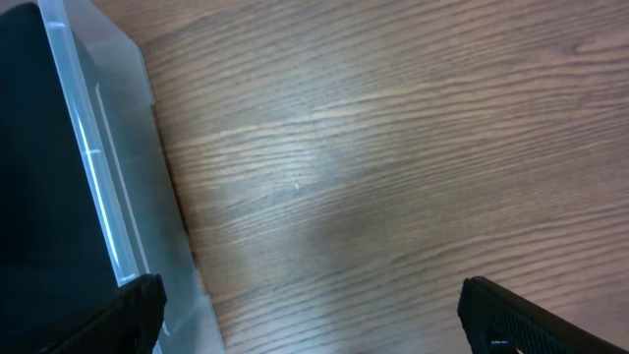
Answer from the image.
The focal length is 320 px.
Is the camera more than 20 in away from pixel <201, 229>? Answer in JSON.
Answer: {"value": false}
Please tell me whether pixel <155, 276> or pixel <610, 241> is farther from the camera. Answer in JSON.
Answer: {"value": "pixel <610, 241>"}
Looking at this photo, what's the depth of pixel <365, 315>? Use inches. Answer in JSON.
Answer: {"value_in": 12.8}
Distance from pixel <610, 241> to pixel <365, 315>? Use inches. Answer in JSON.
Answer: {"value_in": 10.1}
